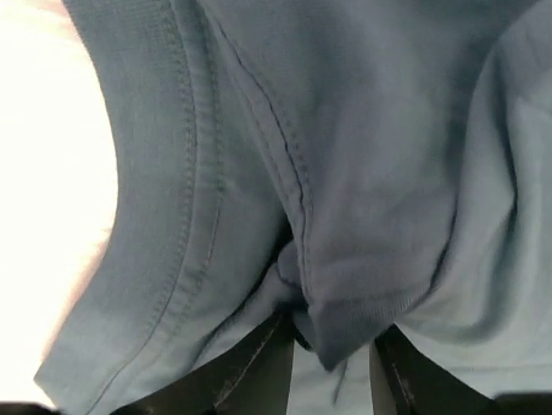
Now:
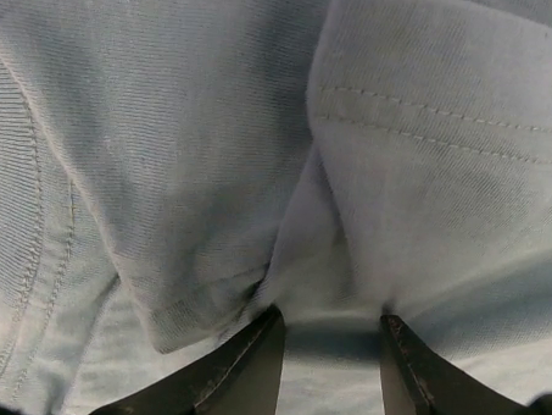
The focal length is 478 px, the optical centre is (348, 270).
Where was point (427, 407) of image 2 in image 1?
on the gripper
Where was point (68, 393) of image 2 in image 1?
out of view
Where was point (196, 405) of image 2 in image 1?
on the gripper
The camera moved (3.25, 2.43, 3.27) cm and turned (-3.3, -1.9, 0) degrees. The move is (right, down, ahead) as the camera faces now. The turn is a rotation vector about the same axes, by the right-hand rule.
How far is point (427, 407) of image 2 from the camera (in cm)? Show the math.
Match in image 1: it moves with the camera, so can't triangulate
Depth by eye ≈ 7.7 cm
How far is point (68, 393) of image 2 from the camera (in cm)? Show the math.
Match in image 1: out of view, so can't triangulate
Depth by eye ≈ 16.3 cm
